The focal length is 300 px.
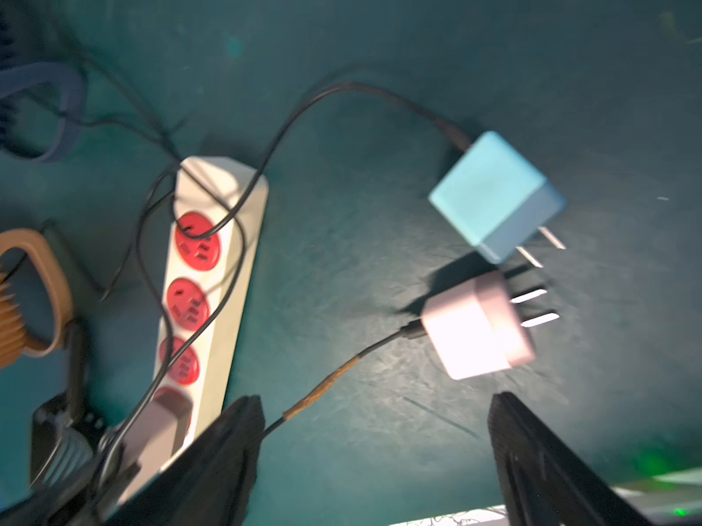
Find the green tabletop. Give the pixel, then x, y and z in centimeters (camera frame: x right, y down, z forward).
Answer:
(629, 115), at (12.7, -6.3, 12.4)

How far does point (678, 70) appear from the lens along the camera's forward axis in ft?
0.38

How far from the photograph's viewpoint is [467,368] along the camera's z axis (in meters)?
0.16

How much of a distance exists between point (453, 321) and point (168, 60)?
0.25 m

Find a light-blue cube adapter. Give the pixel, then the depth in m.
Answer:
[493,196], 0.131 m

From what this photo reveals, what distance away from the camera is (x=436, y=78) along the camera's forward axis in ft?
0.49

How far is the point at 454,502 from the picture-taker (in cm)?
21.3

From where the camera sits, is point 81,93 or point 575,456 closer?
point 575,456

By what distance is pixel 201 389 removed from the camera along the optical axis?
0.23 meters

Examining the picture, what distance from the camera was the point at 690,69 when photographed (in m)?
0.11

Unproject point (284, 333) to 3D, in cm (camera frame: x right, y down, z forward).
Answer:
(-5.0, 4.9, 22.9)

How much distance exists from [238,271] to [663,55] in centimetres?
24.6

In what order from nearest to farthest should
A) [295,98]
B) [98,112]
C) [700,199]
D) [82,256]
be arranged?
[700,199] → [295,98] → [98,112] → [82,256]

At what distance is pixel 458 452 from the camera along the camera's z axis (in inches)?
7.93

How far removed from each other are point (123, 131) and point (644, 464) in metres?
0.40

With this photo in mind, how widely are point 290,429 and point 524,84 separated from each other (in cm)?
27.4

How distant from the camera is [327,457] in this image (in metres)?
0.25

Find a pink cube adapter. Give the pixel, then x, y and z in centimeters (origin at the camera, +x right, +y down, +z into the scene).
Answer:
(475, 332), at (6.4, 3.2, 14.8)

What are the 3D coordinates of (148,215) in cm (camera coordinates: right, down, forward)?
(-16.3, -3.7, 24.8)

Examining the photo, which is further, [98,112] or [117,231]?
[117,231]
